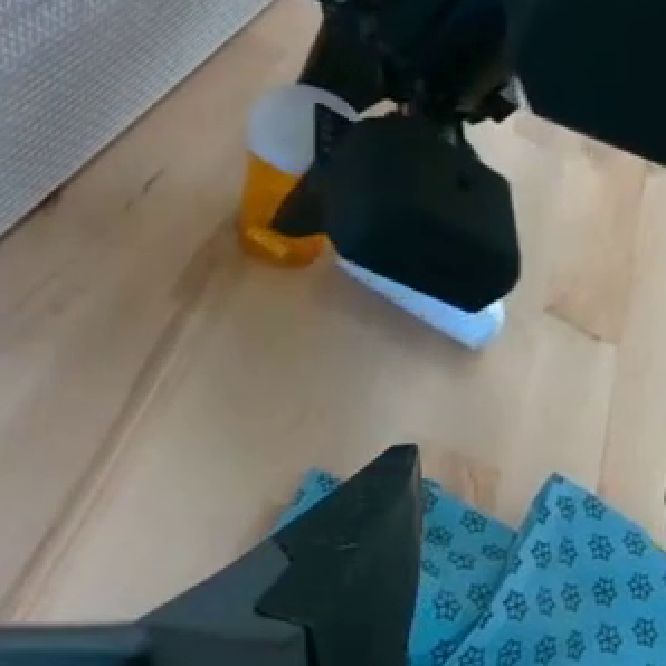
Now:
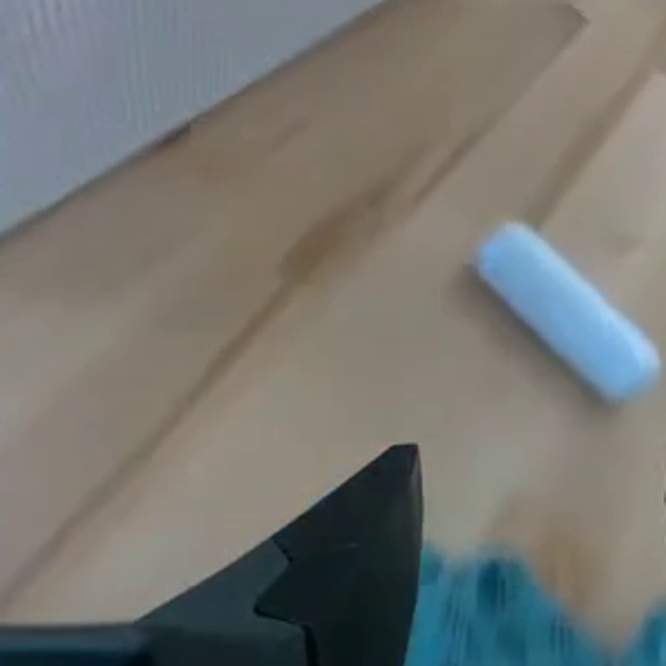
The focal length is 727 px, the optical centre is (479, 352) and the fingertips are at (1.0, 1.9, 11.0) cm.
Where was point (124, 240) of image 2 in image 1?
[25, 297]
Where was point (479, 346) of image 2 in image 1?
[349, 327]
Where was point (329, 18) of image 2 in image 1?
[164, 80]
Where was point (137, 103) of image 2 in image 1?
[18, 176]
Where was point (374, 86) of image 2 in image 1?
[214, 132]
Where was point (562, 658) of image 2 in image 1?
[477, 535]
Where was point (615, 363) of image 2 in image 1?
[475, 323]
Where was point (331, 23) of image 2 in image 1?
[168, 85]
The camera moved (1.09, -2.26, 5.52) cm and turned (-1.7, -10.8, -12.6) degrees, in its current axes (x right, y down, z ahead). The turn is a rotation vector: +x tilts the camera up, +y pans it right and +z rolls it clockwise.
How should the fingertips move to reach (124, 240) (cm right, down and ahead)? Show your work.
Match in image 1: (25, 297)
Lens distortion: small
Without the rotation = (25, 297) rotated by (1.7, 10.8, 12.6) degrees = (217, 206)
Disparity in x = 217 - 124 = 93 px
Pixels from centre = 217 - 479 = -262 px
Depth = (focal length * move right - pixels from centre * move ahead) / disparity = (727 * 1.09 - (-262) * 5.52) / 93 = (792.43 - (-1446.24)) / 93 = 2238.67 / 93 = 24.1 cm
Right of the camera: about -11.9 cm
Down from the camera: about -3.8 cm
From the fingertips = (right, down, depth) - fingertips = (-11.9, -3.8, 24.1) - (1.0, 1.9, 11.0) = (-12.9, -5.7, 13.1) cm
Is that point where the fingertips would close? no
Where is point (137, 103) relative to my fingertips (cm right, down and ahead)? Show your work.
Match in image 1: (18, 176)
Lens distortion: small
Without the rotation = (18, 176) rotated by (1.7, 10.8, 12.6) degrees = (233, 95)
Disparity in x = 233 - 137 = 96 px
Pixels from centre = 233 - 479 = -246 px
Depth = (focal length * move right - pixels from centre * move ahead) / disparity = (727 * 1.09 - (-246) * 5.52) / 96 = (792.43 - (-1357.92)) / 96 = 2150.35 / 96 = 22.4 cm
Right of the camera: about -10.7 cm
Down from the camera: about -7.7 cm
From the fingertips = (right, down, depth) - fingertips = (-10.7, -7.7, 22.4) - (1.0, 1.9, 11.0) = (-11.7, -9.6, 11.4) cm
Is that point where the fingertips would close? no
